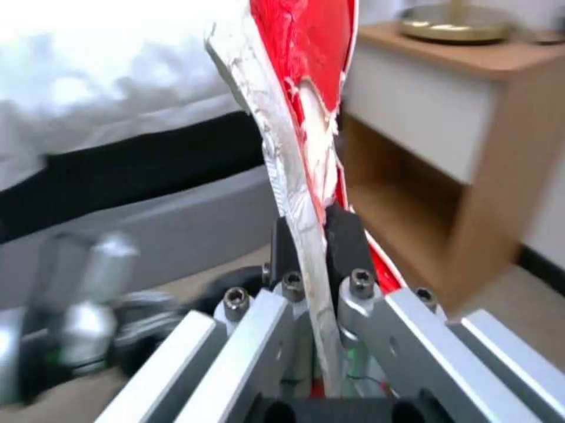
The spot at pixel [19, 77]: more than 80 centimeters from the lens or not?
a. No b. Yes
a. No
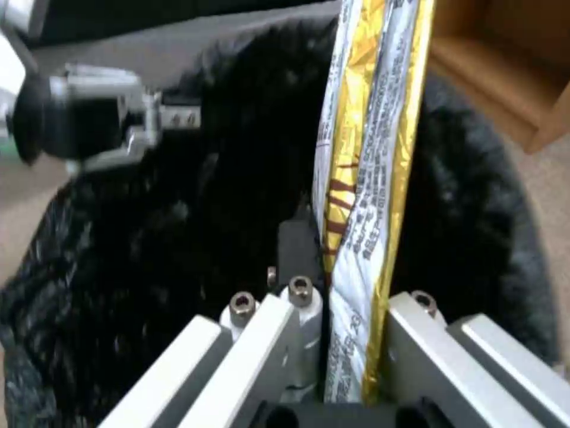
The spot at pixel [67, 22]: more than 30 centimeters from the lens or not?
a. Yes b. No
a. Yes
